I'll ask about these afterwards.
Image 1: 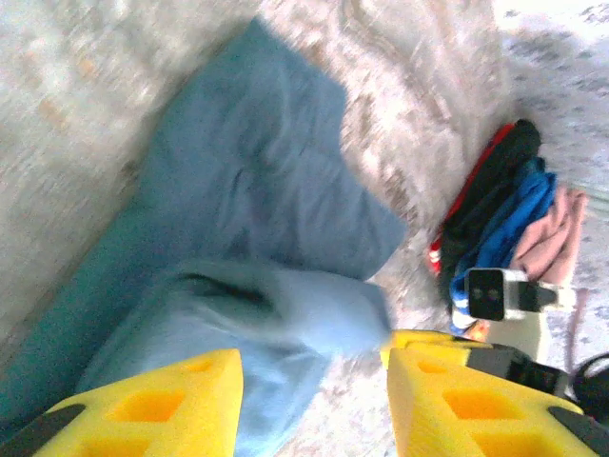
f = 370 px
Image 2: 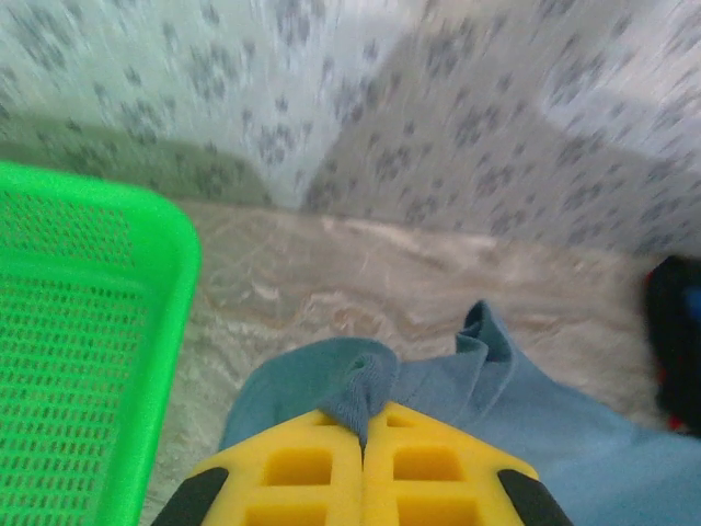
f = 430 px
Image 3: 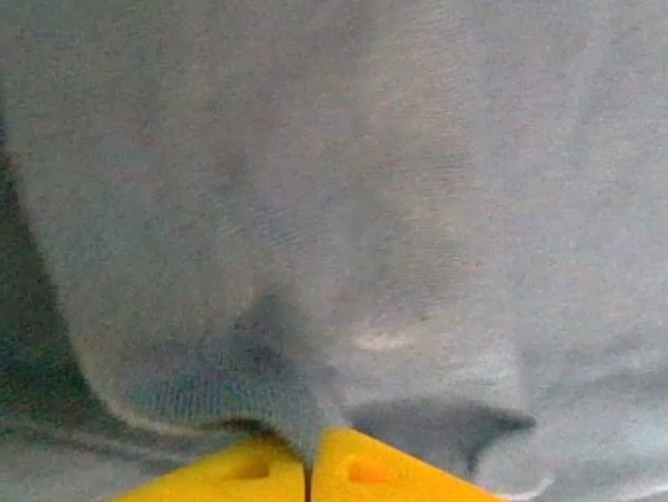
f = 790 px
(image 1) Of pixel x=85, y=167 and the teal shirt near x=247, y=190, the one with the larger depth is the teal shirt near x=247, y=190.
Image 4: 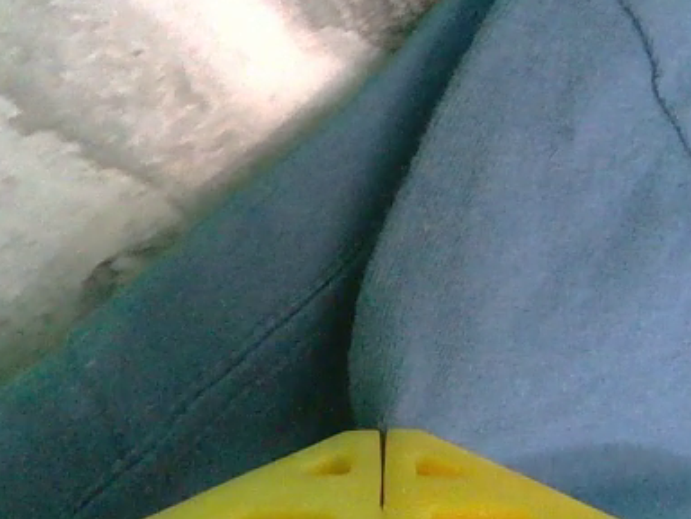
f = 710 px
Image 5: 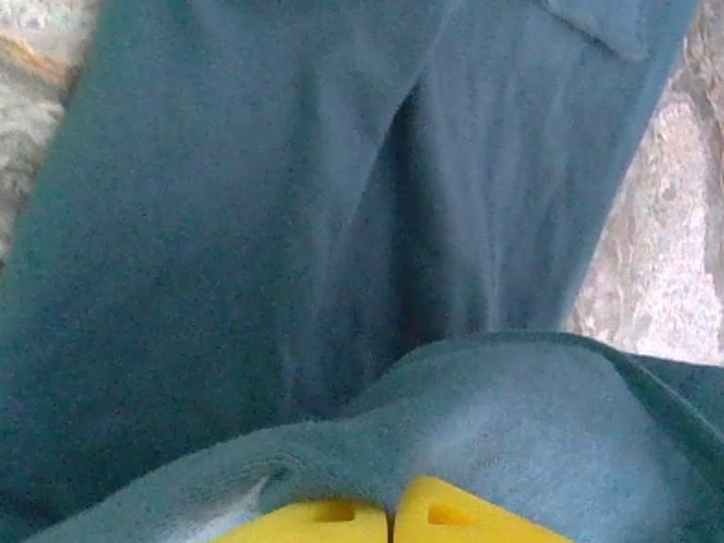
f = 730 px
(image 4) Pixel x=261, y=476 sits eight centimetres from the camera.
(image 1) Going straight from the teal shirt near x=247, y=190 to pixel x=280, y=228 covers four centimetres.
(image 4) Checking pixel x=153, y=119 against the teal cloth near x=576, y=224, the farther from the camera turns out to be the teal cloth near x=576, y=224.
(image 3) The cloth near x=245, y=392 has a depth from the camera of eleven centimetres.
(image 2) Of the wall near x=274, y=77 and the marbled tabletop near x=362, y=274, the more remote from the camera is the marbled tabletop.
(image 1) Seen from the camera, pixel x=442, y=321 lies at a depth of sixty-eight centimetres.
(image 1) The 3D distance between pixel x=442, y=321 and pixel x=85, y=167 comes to sixty-six centimetres.
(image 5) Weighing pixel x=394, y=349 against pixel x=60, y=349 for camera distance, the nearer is pixel x=60, y=349.
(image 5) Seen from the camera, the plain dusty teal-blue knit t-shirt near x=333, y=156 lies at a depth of nineteen centimetres.
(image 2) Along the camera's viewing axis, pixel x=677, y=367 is forty-eight centimetres out.
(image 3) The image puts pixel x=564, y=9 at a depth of thirteen centimetres.
